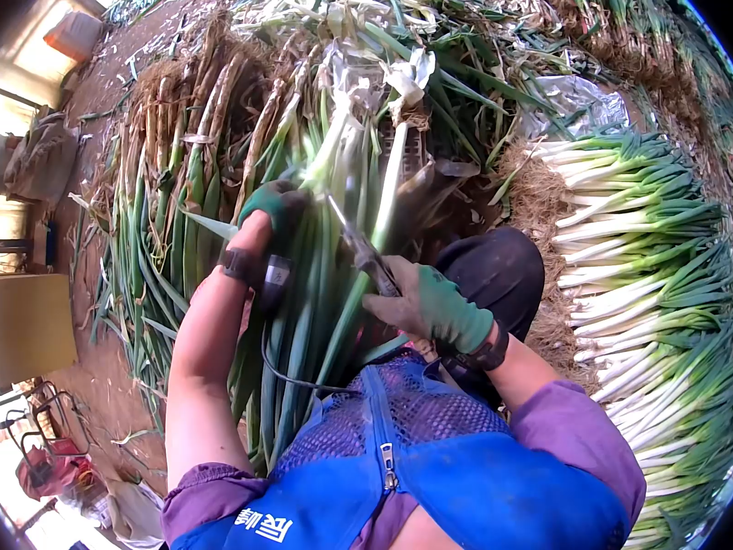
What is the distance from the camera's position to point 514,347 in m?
0.307

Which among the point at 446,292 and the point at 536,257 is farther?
the point at 536,257

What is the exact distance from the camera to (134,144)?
0.500 m

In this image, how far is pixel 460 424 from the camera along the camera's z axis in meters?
0.232

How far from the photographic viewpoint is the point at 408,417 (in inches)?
9.63

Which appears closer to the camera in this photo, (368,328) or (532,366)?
(532,366)

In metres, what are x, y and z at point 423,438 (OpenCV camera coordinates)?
(0.051, 0.145, 0.217)

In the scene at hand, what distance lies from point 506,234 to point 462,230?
47.6 centimetres

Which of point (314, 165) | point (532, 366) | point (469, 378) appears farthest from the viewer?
point (314, 165)

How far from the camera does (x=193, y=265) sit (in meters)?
0.515

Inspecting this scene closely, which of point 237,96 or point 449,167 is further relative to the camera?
point 449,167

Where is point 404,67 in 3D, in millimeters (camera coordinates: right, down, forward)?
(98, -524, 565)

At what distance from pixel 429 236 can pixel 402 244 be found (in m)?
0.101

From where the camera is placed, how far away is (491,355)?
302 millimetres

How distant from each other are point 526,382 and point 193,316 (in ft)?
1.348

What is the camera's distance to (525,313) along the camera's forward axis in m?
0.385

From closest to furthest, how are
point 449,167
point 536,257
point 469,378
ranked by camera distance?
point 469,378
point 536,257
point 449,167

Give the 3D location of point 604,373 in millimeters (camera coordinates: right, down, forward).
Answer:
(611, 246, 492)

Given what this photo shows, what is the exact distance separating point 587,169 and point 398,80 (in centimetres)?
64.2

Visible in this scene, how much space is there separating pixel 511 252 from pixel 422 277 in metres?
0.165

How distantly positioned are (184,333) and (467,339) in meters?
0.322

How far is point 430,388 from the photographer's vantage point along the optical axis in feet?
0.905

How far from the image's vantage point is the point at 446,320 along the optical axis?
306 millimetres
